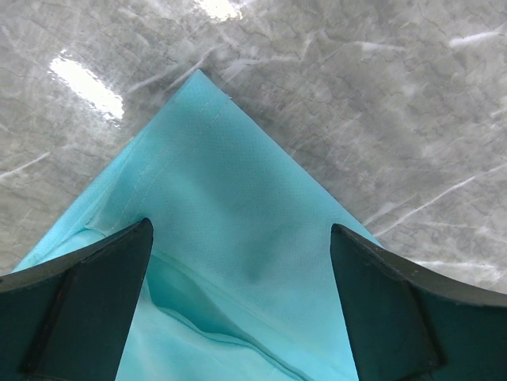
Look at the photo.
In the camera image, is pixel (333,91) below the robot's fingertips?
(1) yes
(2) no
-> 2
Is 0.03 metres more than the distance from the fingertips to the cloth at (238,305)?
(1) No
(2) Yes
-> 1
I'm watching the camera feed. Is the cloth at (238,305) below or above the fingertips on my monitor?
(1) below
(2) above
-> 1
